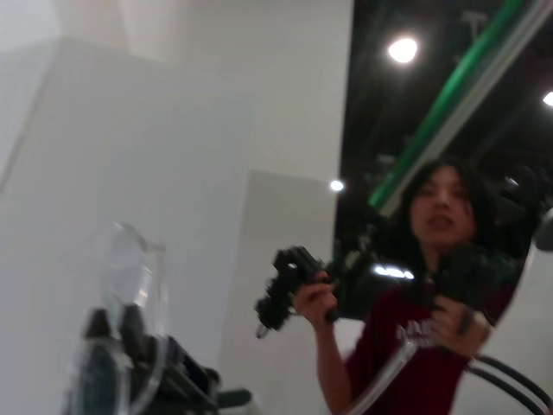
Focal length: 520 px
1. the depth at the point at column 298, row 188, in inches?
It's about 84.2 inches away.
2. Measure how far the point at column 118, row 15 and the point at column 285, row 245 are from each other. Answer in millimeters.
roughly 1038 millimeters
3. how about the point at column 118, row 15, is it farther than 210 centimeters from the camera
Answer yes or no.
no
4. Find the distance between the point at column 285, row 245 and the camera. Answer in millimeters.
It's roughly 2055 millimeters from the lens.
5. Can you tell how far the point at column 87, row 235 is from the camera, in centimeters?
Roughly 86.8 centimeters from the viewpoint.
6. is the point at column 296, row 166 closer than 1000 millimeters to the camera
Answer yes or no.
no
